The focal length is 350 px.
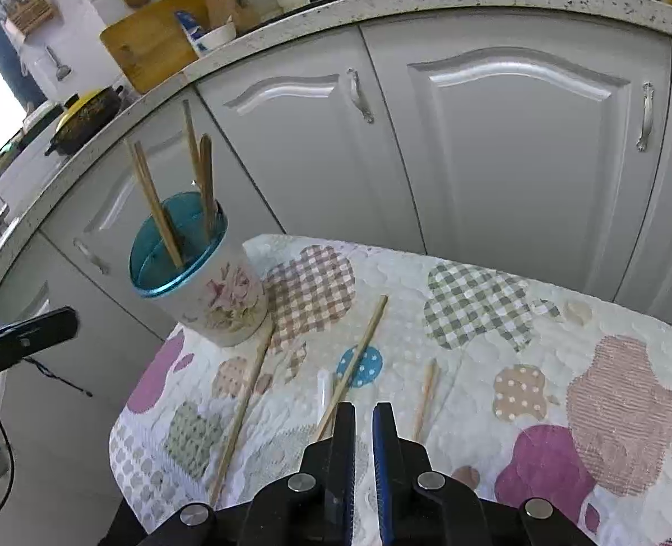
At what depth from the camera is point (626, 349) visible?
0.680ft

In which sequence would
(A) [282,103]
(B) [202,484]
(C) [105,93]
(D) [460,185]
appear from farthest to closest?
1. (C) [105,93]
2. (A) [282,103]
3. (D) [460,185]
4. (B) [202,484]

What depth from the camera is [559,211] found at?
19.78 inches

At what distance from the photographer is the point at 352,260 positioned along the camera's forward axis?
384 mm

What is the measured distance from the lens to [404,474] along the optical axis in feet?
0.251

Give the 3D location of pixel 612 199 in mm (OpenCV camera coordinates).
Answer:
(435, -139, 416)

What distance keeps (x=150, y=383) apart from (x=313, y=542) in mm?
410

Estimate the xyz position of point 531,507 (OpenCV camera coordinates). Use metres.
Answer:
(0.045, 0.052, 0.056)

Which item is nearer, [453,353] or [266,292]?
[453,353]

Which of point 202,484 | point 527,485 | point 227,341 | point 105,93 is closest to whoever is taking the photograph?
point 527,485

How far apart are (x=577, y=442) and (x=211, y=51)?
1179mm

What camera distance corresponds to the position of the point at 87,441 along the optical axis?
0.571 metres

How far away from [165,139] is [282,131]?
0.271 metres

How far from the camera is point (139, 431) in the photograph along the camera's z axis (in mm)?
338

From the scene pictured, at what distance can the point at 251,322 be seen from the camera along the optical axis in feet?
1.200

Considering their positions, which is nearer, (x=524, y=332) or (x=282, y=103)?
(x=524, y=332)

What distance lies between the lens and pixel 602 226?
0.463 meters

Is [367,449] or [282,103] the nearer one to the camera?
[367,449]

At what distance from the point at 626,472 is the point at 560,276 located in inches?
21.39

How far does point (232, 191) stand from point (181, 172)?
16.5 cm

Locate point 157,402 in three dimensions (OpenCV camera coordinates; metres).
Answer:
(-0.220, 0.148, 0.358)

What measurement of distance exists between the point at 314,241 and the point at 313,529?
38.9 cm

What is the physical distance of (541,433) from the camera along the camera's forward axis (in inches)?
7.85
